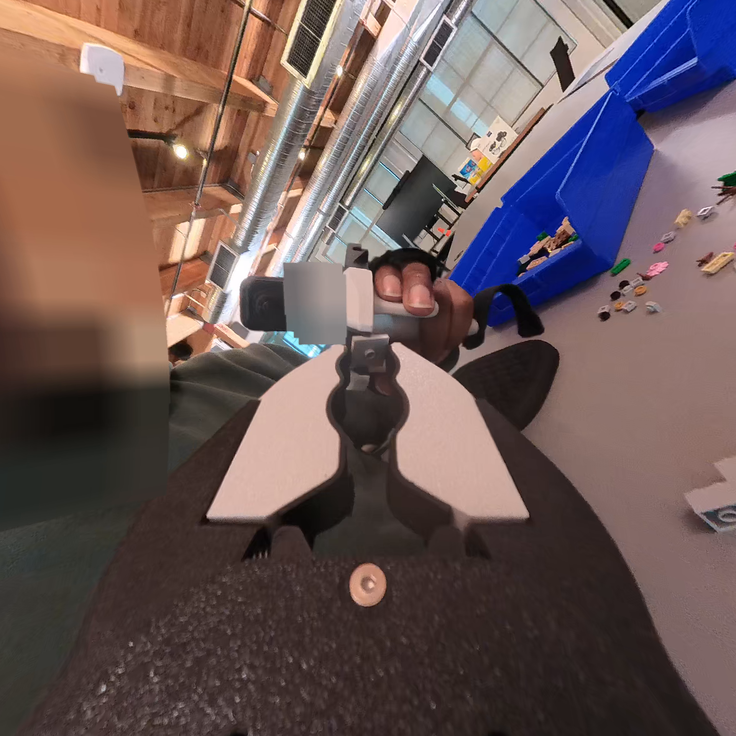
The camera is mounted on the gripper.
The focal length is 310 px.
Find the difference in distance from the camera, the spot at pixel [565, 391] versus the spot at pixel [106, 557].
a: 10.9 centimeters b: 6.4 centimeters c: 3.8 centimeters
b
Can you tell how far the spot at pixel [497, 163] is from the camera?
a: 241.6 centimeters b: 121.1 centimeters c: 30.4 centimeters d: 60.7 centimeters
a
Where along the depth axis is the spot at pixel [661, 252], counting from the camera?
a: 60.5 centimeters b: 28.2 centimeters c: 13.1 centimeters
b
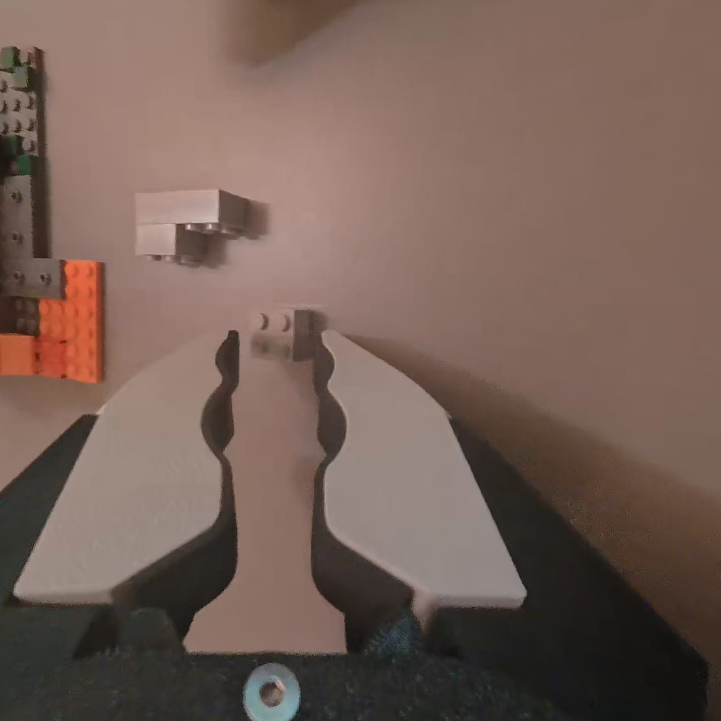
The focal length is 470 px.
Find the difference in distance from the camera, the spot at pixel [53, 180] versus the spot at pixel [575, 256].
a: 1.1 centimeters b: 2.2 centimeters c: 9.8 centimeters d: 4.7 centimeters
d
Can you tell how far the spot at pixel [40, 65] is from the camera?
a: 9.3 centimeters b: 2.8 centimeters c: 16.8 centimeters d: 5.1 centimeters
c
Where along the depth axis is the spot at pixel [210, 303], counting from the camera?
a: 15.8 centimeters b: 4.5 centimeters c: 29.7 centimeters d: 8.4 centimeters
a
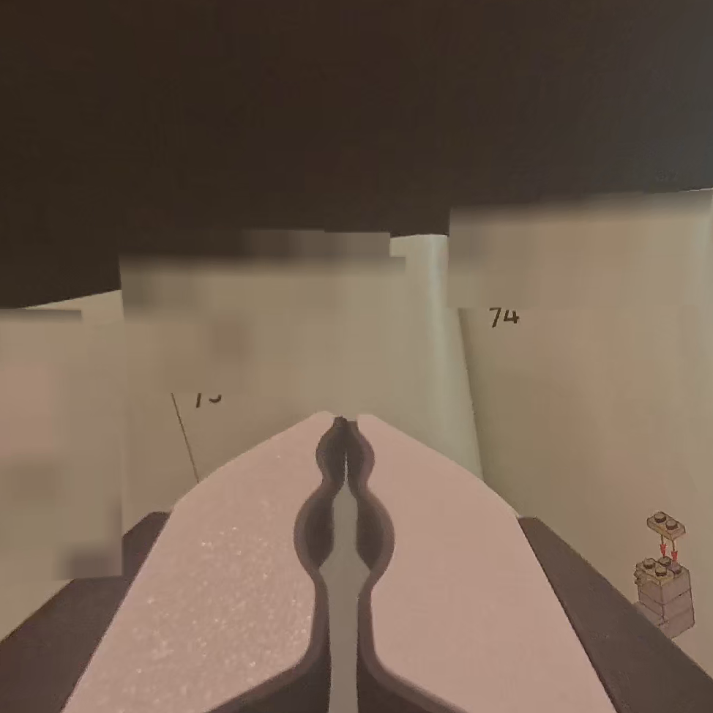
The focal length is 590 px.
Can you tell how far the spot at pixel [351, 684] is from the camera?
a: 15.7 centimeters b: 32.5 centimeters c: 139.2 centimeters d: 67.3 centimeters
a
Where along the depth axis is the spot at pixel [112, 101], counting from the camera?
a: 5.7 centimeters b: 10.2 centimeters c: 18.3 centimeters
c
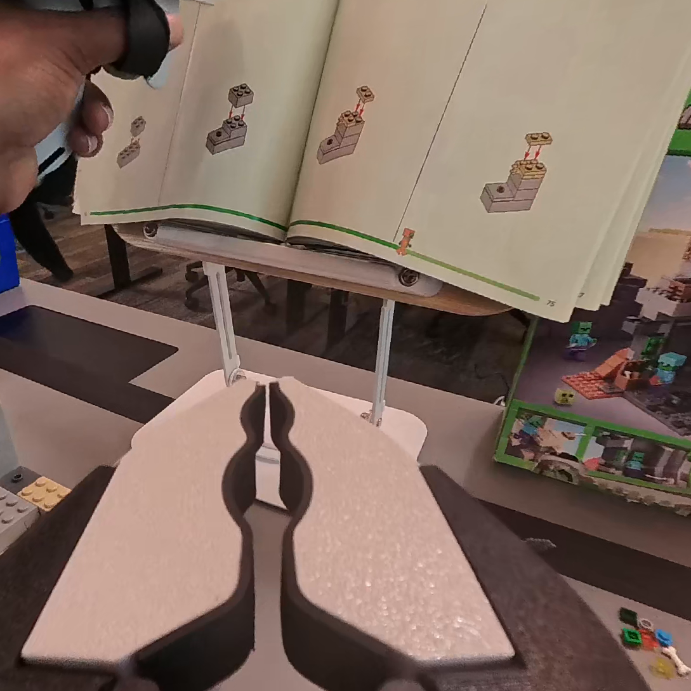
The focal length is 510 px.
Can you tell how far the spot at pixel [426, 663] is from the camera?
a: 6.0 centimeters b: 2.8 centimeters
a
Where along the depth axis is the spot at pixel [309, 305], counting from the camera?
a: 427.4 centimeters b: 253.1 centimeters
b
